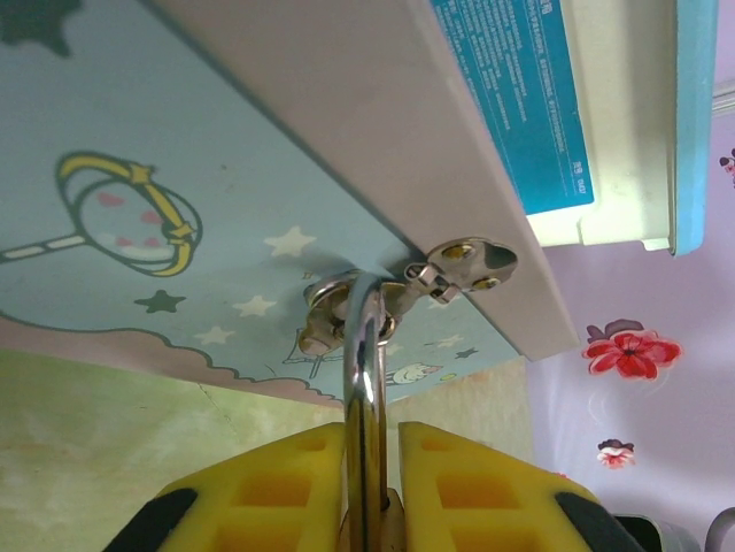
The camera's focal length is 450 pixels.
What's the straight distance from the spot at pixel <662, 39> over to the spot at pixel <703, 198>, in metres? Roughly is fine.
0.12 metres

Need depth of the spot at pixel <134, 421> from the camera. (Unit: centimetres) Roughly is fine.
12 centimetres

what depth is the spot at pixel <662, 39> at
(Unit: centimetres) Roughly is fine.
23 centimetres

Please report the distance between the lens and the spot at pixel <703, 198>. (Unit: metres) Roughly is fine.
0.30 metres

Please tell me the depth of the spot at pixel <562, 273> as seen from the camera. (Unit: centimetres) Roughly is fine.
71 centimetres

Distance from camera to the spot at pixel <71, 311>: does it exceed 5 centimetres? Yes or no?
yes

